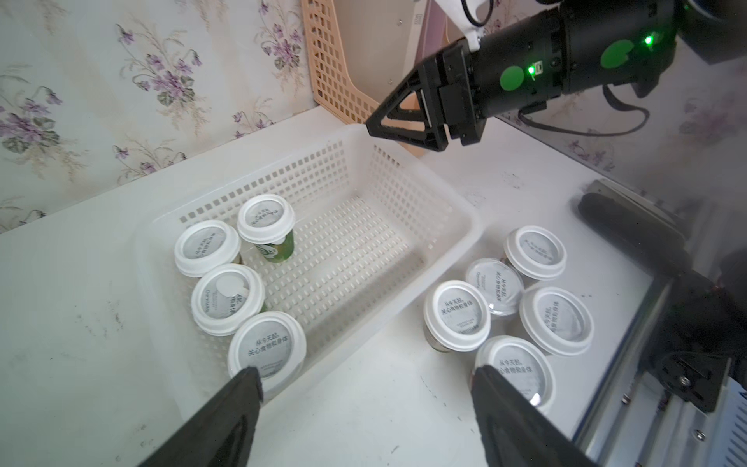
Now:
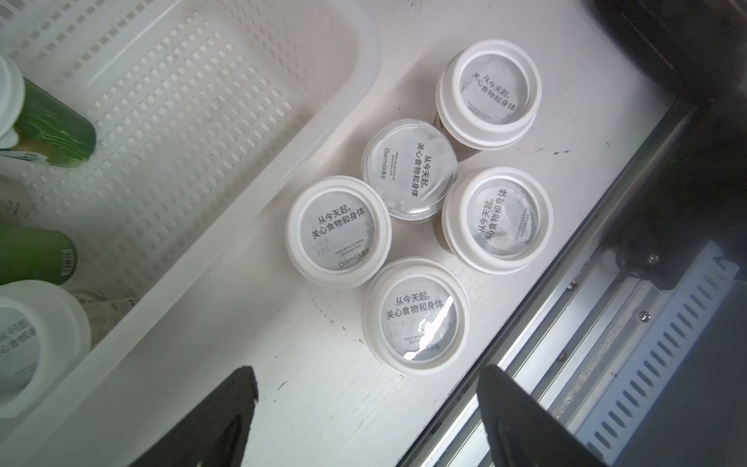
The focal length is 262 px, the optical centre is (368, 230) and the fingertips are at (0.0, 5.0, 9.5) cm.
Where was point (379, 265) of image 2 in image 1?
[485, 336]
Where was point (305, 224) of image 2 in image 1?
[439, 304]
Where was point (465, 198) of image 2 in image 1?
[535, 301]
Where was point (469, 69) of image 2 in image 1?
[522, 237]
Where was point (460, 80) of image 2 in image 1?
[519, 241]
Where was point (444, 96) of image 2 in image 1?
[510, 248]
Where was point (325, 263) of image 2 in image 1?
[452, 329]
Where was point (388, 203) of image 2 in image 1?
[486, 300]
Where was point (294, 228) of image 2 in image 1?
[434, 304]
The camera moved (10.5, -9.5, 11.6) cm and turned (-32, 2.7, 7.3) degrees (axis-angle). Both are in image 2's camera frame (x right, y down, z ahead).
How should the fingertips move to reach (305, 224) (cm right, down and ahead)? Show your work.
In image 1: (439, 304)
Lens distortion: small
Corrected for the turn = (439, 304) rotated by (32, -2.7, -7.3) degrees = (426, 145)
Shift in x = 426 - 305 = 121 px
Pixels from centre = 426 - 368 = 58 px
Depth = (focal length * move right - pixels from centre * move ahead) / shift = (262 * 10.5 - 58 * 11.6) / 121 = (2751 - 672.8) / 121 = 2078.2 / 121 = 17.2 cm
Right of the camera = (x - centre x) * depth / focal length = (305 - 368) * 17.2 / 262 = -4.1 cm
Down from the camera = (y - centre y) * depth / focal length = (224 - 230) * 17.2 / 262 = -0.4 cm
Offset = (right, down, depth) - fingertips = (-4.1, -0.4, 17.2) - (0.0, 5.0, 9.5) = (-4.1, -5.4, 7.7) cm
Would closing now pinch that exact spot? no
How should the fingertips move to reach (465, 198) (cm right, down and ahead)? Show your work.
In image 1: (535, 301)
Lens distortion: small, but non-square pixels can throw off triangulation
Depth by eye ≈ 17.3 cm
Right of the camera = (x - centre x) * depth / focal length = (465 - 368) * 17.3 / 262 = 6.4 cm
Down from the camera = (y - centre y) * depth / focal length = (198 - 230) * 17.3 / 262 = -2.1 cm
Offset = (right, down, depth) - fingertips = (6.4, -2.1, 17.3) - (0.0, 5.0, 9.5) = (6.4, -7.1, 7.8) cm
Would closing now pinch that exact spot? no
